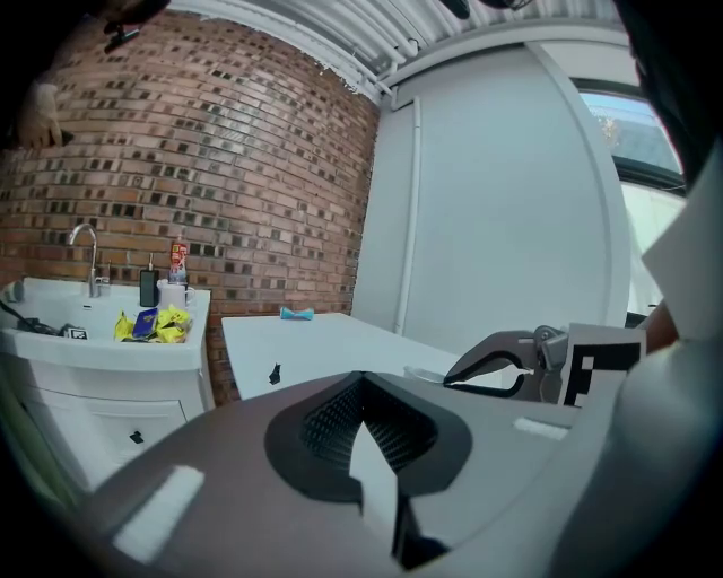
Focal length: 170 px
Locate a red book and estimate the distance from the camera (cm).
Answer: not in this picture
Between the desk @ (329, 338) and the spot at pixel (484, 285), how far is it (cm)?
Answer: 65.3
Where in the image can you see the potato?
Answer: not in frame
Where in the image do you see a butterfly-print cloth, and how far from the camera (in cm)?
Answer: butterfly-print cloth not found
